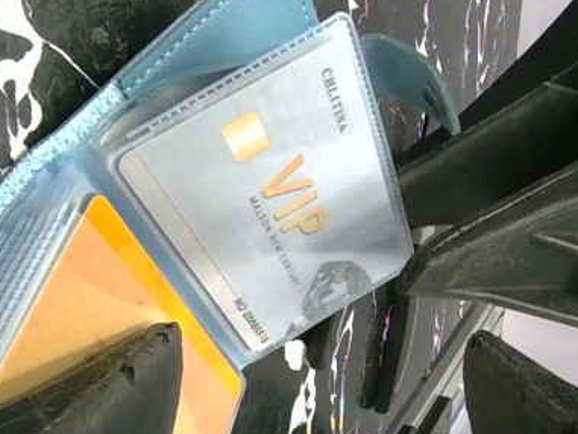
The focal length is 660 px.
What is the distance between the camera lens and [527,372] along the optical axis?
10.8 cm

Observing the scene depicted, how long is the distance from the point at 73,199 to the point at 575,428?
3.75 inches

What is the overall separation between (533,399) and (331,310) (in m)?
0.096

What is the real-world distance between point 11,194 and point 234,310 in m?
0.065

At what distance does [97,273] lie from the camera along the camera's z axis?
0.420 feet

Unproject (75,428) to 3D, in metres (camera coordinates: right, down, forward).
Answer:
(-0.029, 0.029, 0.089)

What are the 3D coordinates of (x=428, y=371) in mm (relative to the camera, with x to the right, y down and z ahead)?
(99, 109, 452)

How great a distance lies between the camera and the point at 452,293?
171mm

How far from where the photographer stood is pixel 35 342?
0.374ft

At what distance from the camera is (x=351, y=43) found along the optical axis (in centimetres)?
14.2

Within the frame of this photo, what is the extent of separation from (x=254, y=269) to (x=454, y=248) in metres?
0.050

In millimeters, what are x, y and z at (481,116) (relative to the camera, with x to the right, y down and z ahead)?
(54, -28, 181)

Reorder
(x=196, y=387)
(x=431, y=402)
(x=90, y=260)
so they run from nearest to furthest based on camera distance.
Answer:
(x=90, y=260), (x=196, y=387), (x=431, y=402)

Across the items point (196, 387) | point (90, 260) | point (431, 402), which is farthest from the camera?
point (431, 402)

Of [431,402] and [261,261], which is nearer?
[261,261]

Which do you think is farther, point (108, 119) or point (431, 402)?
point (431, 402)

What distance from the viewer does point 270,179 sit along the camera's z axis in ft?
0.495

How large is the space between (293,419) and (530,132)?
0.476 ft

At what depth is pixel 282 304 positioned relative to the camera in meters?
0.179

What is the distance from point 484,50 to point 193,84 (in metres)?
0.338

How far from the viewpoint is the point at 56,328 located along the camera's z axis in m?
0.118

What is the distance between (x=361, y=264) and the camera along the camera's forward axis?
180 mm

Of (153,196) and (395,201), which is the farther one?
(395,201)
